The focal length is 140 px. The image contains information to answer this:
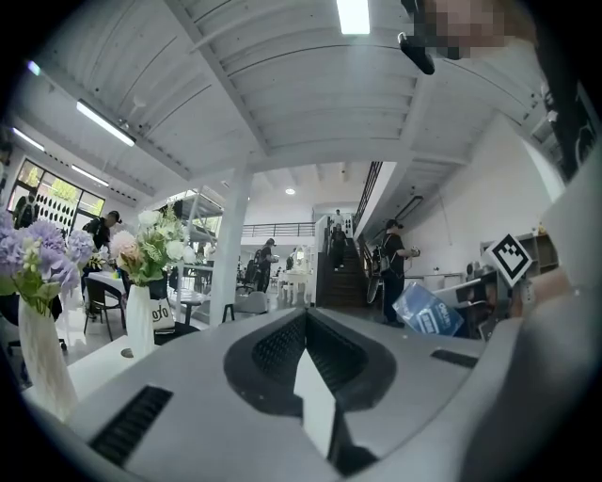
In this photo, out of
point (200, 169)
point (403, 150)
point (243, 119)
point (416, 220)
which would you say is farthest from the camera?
point (416, 220)

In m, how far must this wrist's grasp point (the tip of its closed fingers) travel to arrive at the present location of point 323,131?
2.185

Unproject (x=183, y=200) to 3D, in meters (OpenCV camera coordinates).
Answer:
(-1.511, -0.498, 1.475)

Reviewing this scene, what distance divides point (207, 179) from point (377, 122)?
291.3 cm

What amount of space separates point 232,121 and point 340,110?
1.383m

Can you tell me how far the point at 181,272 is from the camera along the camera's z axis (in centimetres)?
121.5

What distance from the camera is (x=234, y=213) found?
178.9 centimetres

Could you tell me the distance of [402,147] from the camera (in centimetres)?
154.7

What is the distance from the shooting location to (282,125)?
1.579m

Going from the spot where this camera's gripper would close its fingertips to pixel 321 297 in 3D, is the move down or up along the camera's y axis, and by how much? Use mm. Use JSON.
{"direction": "down", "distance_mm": 1381}

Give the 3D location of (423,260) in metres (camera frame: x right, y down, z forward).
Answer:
(2.951, 0.498, 2.817)

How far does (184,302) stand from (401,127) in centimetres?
320.7

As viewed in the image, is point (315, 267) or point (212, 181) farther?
point (315, 267)

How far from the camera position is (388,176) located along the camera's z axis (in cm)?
208.9

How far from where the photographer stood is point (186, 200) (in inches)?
57.79

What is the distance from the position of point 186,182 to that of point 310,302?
377.2cm

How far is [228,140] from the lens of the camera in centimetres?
175.8

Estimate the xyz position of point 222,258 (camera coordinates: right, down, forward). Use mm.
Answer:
(-995, 232, 1630)

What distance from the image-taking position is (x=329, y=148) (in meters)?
1.757

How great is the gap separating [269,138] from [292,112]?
540 millimetres

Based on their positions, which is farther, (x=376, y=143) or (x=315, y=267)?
(x=315, y=267)

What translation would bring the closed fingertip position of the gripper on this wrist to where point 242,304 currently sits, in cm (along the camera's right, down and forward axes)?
(-73.2, 72.9, 144.5)

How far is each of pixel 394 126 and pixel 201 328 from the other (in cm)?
373.0

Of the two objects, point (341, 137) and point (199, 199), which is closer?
point (199, 199)

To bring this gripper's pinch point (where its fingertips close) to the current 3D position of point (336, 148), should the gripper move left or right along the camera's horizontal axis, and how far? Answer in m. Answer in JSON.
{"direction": "right", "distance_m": 0.462}

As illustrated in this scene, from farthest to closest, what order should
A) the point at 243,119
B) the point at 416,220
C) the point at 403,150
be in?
the point at 416,220
the point at 403,150
the point at 243,119

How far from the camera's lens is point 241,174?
6.358 ft
